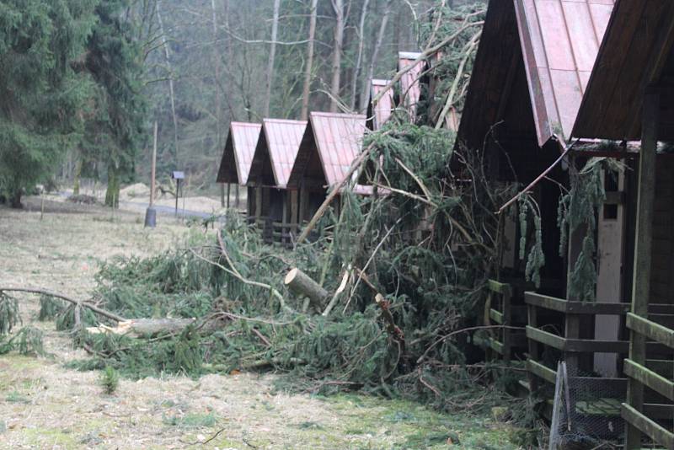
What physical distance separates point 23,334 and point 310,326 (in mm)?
3795

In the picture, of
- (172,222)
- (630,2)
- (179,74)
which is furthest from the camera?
(179,74)

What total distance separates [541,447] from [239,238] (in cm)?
796

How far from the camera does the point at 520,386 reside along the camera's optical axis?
871 centimetres

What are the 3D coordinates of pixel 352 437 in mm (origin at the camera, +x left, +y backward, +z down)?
(-149, -7719, 2036)

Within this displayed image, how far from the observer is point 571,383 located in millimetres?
6973

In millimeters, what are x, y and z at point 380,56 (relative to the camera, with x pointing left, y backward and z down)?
(-2596, -48250, -10055)

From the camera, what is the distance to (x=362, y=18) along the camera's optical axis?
4091cm

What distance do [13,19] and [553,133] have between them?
20.1 metres

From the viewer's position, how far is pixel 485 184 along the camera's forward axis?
30.7 ft

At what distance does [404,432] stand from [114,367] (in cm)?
415

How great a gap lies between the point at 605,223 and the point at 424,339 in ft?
8.26

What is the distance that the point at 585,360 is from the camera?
7.55m

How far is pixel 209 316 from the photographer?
36.7 feet

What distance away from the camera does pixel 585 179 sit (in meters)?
6.86

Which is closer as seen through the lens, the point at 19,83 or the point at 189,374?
the point at 189,374

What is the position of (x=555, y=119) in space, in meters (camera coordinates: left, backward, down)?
(-1.79, -6.61, -0.87)

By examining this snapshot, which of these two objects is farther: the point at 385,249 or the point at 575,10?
the point at 385,249

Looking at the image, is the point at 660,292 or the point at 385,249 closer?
the point at 660,292

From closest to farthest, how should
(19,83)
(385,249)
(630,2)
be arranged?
(630,2) < (385,249) < (19,83)

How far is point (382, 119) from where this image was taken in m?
17.5

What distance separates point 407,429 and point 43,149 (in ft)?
63.8

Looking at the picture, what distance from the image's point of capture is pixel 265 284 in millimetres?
12539
